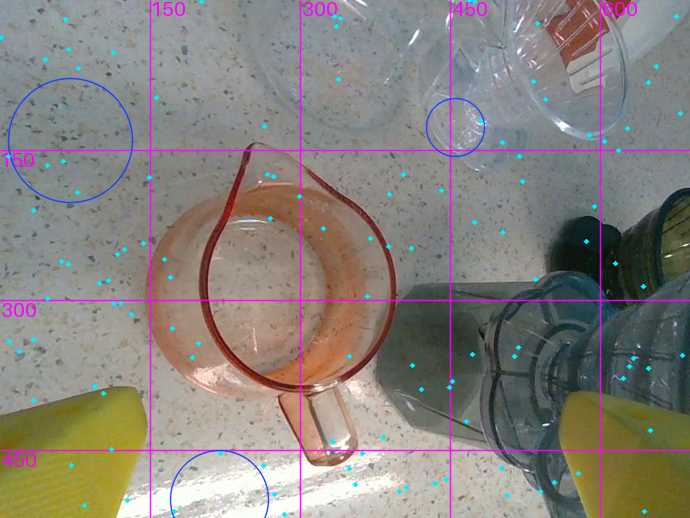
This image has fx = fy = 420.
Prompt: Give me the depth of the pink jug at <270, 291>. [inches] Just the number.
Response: 9.1

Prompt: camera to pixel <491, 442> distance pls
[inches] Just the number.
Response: 7.0

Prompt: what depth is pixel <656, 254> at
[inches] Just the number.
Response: 10.1

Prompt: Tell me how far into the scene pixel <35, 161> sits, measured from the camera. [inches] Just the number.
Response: 7.5

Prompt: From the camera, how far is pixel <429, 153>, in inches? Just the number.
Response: 11.5

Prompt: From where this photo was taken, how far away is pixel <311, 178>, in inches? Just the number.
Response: 6.2

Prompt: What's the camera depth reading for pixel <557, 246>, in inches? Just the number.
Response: 13.2

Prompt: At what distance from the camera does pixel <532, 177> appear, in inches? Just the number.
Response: 13.1

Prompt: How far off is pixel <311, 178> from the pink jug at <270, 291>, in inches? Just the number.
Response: 3.6

